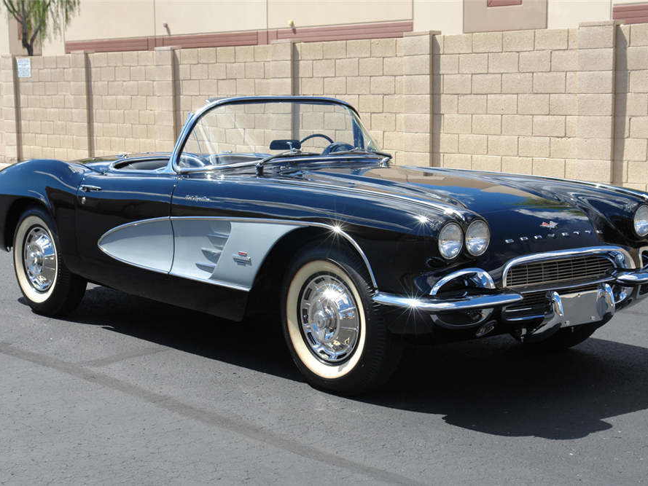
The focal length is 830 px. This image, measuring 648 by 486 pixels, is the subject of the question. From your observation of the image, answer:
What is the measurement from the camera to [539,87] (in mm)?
11332

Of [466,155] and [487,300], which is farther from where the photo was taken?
[466,155]

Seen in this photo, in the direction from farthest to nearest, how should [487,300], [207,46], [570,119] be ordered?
[207,46] > [570,119] > [487,300]

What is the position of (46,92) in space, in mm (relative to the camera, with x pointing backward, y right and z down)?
(-18693, -6248, -3378)

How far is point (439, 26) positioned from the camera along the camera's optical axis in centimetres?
1931

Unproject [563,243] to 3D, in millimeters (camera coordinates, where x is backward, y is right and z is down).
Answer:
(-4066, 1163, 0)

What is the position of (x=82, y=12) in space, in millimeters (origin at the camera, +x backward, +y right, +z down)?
(-26711, -7776, -7424)

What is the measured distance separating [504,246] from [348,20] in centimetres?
1775

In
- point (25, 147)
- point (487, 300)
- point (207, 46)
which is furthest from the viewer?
point (207, 46)

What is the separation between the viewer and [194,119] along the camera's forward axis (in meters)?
5.00

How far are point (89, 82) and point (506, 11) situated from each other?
30.0ft

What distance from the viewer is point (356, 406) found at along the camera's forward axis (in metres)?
4.00

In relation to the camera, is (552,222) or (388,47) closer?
(552,222)

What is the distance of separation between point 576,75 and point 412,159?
281 cm

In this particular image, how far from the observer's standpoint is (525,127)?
11565 mm

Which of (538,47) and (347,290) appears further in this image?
(538,47)

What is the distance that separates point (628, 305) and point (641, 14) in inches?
517

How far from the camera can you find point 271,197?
430 cm

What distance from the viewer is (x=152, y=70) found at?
53.9 ft

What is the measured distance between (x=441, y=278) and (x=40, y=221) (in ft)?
10.5

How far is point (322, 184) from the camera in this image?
432 centimetres

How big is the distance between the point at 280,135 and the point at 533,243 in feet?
6.08

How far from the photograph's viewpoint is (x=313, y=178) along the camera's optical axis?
4.56m
